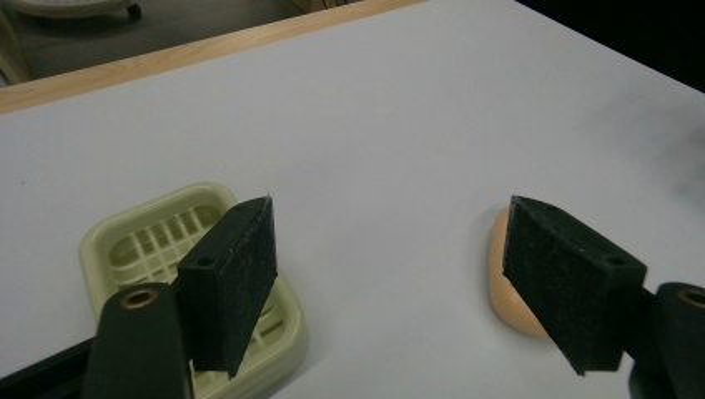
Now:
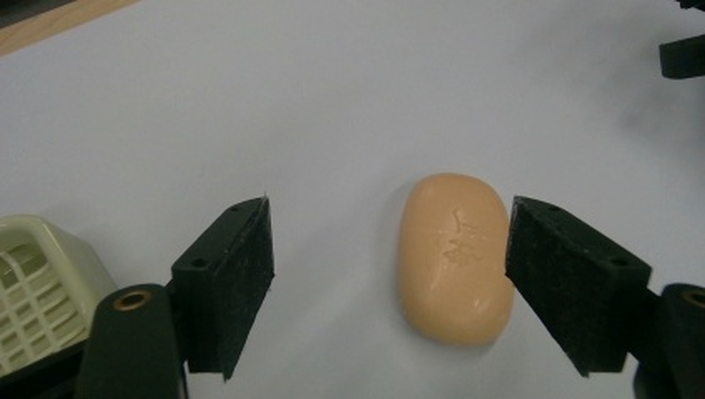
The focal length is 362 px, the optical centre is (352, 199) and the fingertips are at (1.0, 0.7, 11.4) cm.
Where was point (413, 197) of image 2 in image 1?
[498, 219]
